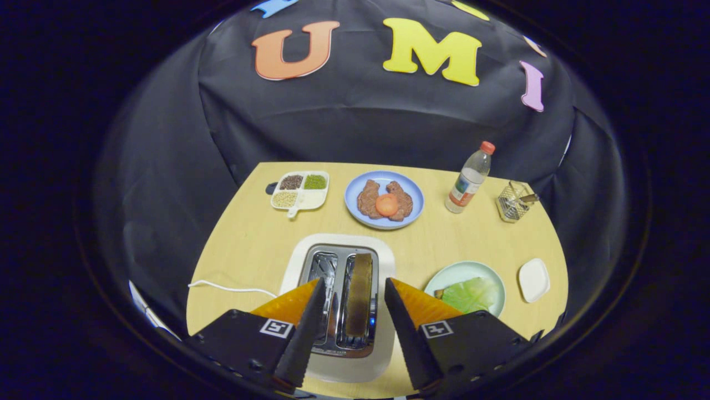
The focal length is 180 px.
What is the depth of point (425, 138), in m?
0.609
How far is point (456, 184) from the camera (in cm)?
40.4
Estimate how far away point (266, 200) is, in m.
0.456
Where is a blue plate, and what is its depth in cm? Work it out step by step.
Location: (383, 176)
Edge pixels: (345, 200), (424, 200)
Apparent size = 424 - 345 = 79 px
Real size ≈ 20.7 cm
Distance from the camera = focal length × real size / apparent size = 180 × 20.7 / 79 = 47.2 cm
